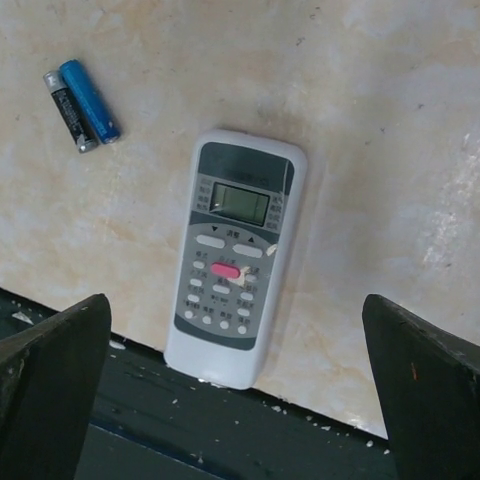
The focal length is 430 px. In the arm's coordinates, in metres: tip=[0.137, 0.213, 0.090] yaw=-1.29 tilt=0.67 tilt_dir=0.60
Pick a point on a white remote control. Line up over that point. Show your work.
White remote control: at (234, 260)
Spot straight below the gripper: (270, 256)
Error right in the image ≈ -0.019 m
Error up in the image ≈ -0.003 m
Image right, in the arm's axes = (cos(yaw), sin(yaw)) = (cos(-1.29), sin(-1.29)) = (0.277, -0.961)
Image up, in the arm's axes = (-sin(yaw), cos(yaw)) = (0.961, 0.277)
Move = error right × image right + error up × image up = -0.019 × (0.277, -0.961) + (-0.003) × (0.961, 0.277) = (-0.008, 0.017) m
Goal = tip + move = (0.137, 0.213) + (-0.008, 0.017) = (0.129, 0.230) m
Length of the move = √((-0.008)² + 0.017²) = 0.019 m
Lined up before moving (within 0.02 m)? 0.019 < 0.02, so yes
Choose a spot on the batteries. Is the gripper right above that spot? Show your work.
Batteries: at (81, 104)
Spot straight below the gripper: (270, 256)
Error right in the image ≈ -0.099 m
Error up in the image ≈ 0.071 m
Image right, in the arm's axes = (cos(yaw), sin(yaw)) = (cos(-1.29), sin(-1.29)) = (0.277, -0.961)
Image up, in the arm's axes = (-sin(yaw), cos(yaw)) = (0.961, 0.277)
Move = error right × image right + error up × image up = -0.099 × (0.277, -0.961) + 0.071 × (0.961, 0.277) = (0.041, 0.115) m
Goal = tip + move = (0.137, 0.213) + (0.041, 0.115) = (0.178, 0.328) m
Length of the move = √(0.041² + 0.115²) = 0.122 m
Lined up (within 0.02 m)? 0.122 ≥ 0.02, so no
